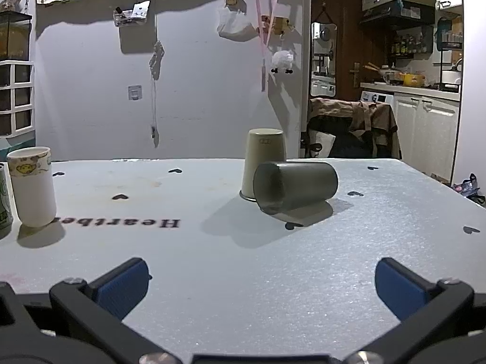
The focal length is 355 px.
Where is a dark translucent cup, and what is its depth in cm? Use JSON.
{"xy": [296, 186], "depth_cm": 47.3}
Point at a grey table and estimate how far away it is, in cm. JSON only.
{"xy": [424, 224], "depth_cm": 45.6}
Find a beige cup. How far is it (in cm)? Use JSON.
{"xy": [263, 153], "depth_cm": 52.7}
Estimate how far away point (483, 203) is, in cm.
160.9
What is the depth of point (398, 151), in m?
1.527
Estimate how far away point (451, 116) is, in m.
1.904
